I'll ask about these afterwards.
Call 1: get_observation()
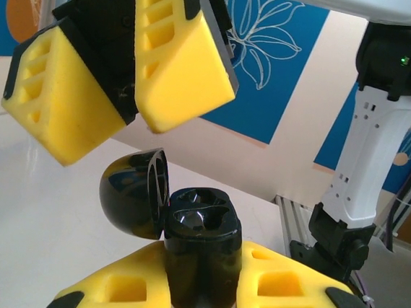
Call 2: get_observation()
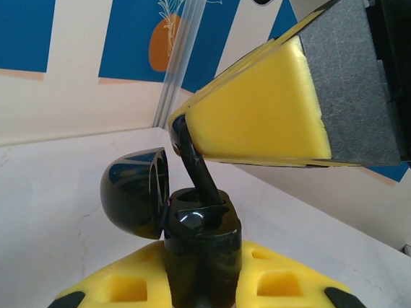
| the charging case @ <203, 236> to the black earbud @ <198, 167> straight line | 24 mm |
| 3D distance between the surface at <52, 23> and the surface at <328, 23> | 558 mm |
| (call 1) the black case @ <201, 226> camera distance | 75 mm |
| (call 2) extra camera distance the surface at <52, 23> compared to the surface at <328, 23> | 420 mm |
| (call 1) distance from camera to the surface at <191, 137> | 779 mm |
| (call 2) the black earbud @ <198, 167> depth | 86 mm |
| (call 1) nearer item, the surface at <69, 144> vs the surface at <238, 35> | the surface at <69, 144> |
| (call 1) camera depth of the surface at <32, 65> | 115 mm |
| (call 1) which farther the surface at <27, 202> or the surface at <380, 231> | the surface at <380, 231> |
